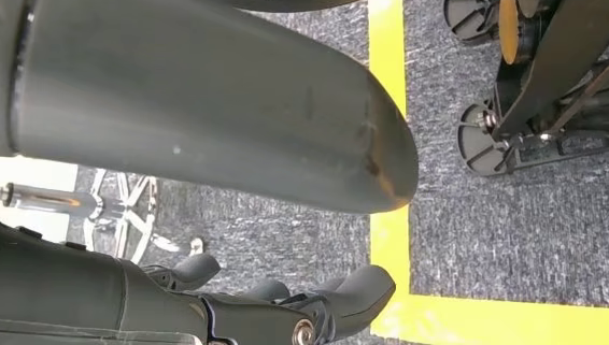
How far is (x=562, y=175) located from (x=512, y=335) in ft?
0.662

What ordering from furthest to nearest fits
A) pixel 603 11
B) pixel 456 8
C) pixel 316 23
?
pixel 316 23 → pixel 456 8 → pixel 603 11

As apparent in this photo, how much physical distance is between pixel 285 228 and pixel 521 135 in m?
0.429

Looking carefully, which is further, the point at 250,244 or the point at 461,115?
the point at 250,244

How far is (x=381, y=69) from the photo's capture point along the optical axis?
77.5 centimetres

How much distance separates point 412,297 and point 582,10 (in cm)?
46.5

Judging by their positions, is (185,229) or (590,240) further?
(185,229)

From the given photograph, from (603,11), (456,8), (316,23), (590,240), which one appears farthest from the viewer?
(316,23)

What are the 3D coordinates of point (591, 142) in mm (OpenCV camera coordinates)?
(320, -34, 543)

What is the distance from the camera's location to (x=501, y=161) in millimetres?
607

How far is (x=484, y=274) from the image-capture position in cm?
61.5

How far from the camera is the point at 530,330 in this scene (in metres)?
0.569

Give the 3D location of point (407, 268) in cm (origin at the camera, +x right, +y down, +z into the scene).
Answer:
(14.7, 13.9, 68.5)

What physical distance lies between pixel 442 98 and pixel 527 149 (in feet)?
0.497

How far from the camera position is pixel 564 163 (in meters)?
0.578

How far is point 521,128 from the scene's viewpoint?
554 mm

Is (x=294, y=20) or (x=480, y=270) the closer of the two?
(x=480, y=270)

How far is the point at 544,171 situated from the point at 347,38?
1.338ft

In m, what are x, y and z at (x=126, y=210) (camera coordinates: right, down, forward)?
(-0.422, 0.089, 1.064)

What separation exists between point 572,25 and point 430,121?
15.35 inches

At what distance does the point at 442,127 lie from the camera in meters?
0.688

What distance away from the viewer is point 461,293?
62.9 centimetres

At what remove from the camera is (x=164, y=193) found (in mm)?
1132
